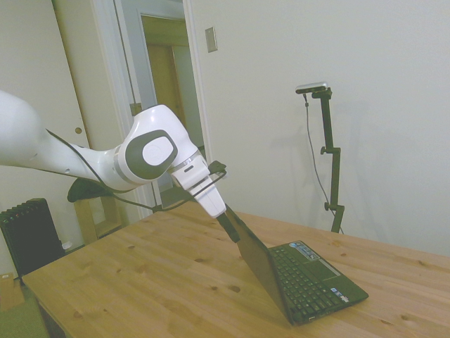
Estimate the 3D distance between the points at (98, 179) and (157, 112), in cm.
18.6
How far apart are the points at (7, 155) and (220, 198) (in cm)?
35.0
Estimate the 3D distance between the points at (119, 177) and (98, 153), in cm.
8.6
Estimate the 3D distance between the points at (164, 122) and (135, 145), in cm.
8.8
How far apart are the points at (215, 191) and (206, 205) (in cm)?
3.3
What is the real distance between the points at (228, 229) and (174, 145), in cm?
22.4
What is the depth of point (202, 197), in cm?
55.2
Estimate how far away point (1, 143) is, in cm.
37.0
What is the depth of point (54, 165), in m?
0.501
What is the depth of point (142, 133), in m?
0.531
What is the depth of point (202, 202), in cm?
55.2
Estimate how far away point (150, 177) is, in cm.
51.9
